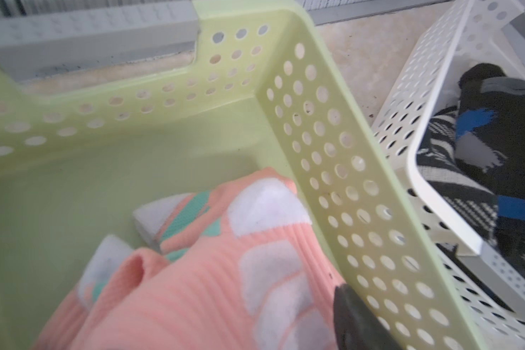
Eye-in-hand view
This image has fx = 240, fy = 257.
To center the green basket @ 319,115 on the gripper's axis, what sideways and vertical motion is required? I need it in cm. The gripper should go 4 cm right and 4 cm up.
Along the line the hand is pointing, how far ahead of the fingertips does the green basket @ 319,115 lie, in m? 0.08 m or so.
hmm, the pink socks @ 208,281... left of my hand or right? Left, as far as I can tell.
